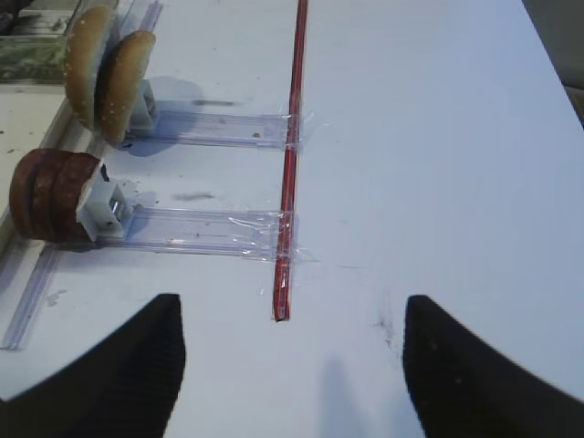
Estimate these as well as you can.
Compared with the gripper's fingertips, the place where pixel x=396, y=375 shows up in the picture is lower.
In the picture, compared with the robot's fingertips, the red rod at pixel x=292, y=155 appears higher.
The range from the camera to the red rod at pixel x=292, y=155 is 39 centimeters.
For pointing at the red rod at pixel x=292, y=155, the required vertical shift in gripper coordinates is down.
